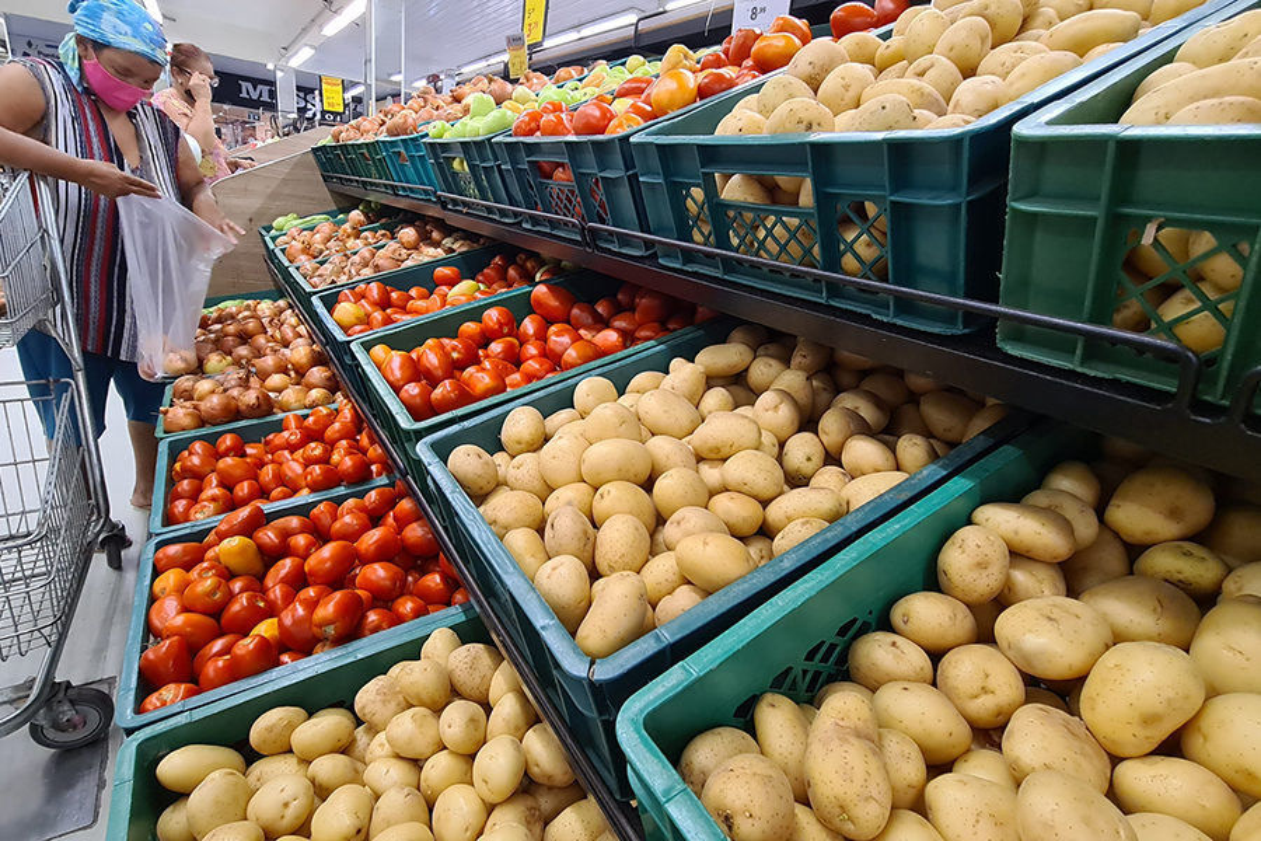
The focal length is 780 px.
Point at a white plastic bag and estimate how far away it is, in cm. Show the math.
Pixel: (167, 279)
Opposite edges: (164, 198), (170, 376)
Apparent size = √((170 - 164)² + (376 - 198)²) = 178 px
True size ≈ 36.1 cm
Distance from the camera = focal length · true size / apparent size = 780 · 36.1 / 178 = 158.2 cm
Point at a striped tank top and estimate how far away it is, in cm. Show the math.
Pixel: (100, 210)
Opposite edges: (58, 62), (111, 356)
Apparent size = √((111 - 58)² + (356 - 62)²) = 299 px
True size ≈ 56.7 cm
Distance from the camera = focal length · true size / apparent size = 780 · 56.7 / 299 = 147.9 cm
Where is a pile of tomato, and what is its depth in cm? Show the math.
Pixel: (524, 345)
Opposite edges: (387, 381), (709, 311)
Apparent size = √((709 - 387)² + (381 - 311)²) = 330 px
True size ≈ 47.7 cm
Distance from the camera = focal length · true size / apparent size = 780 · 47.7 / 330 = 112.7 cm
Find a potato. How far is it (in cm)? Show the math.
Pixel: (1145, 610)
Opposite edges: (1082, 593), (1197, 625)
Apparent size = √((1197 - 1082)² + (625 - 593)²) = 119 px
True size ≈ 8.2 cm
Distance from the camera = focal length · true size / apparent size = 780 · 8.2 / 119 = 53.7 cm
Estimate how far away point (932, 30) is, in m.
0.750
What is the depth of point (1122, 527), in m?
0.589
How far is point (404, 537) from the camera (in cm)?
109.7
